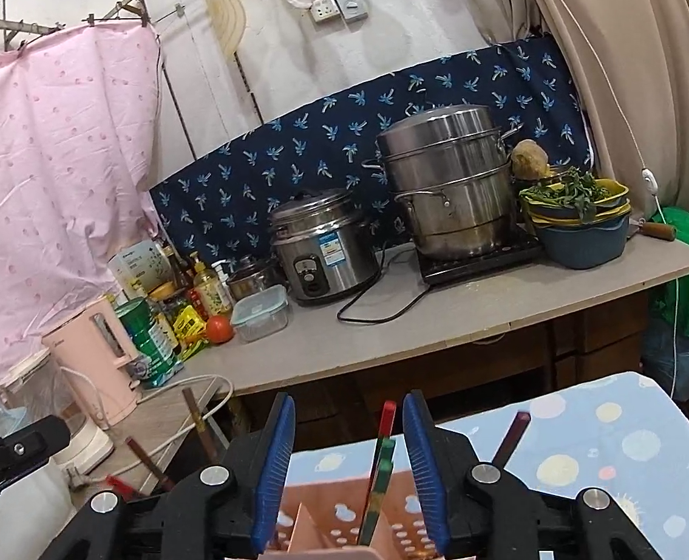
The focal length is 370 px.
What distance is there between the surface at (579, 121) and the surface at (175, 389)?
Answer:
125.7 centimetres
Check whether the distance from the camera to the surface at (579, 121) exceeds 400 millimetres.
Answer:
yes
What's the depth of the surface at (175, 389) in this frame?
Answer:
72.2 centimetres
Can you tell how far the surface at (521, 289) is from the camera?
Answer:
68.0 centimetres
